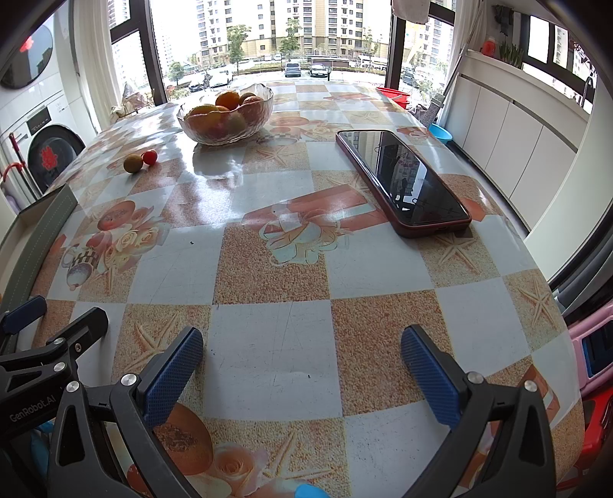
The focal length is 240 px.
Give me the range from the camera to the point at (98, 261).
14.7 centimetres.
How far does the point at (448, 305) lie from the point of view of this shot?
12.1 centimetres.
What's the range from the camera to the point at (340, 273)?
13.7 centimetres.
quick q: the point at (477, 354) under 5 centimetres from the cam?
No.
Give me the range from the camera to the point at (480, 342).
10.4 centimetres.
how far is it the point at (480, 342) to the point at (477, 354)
0.8 centimetres.
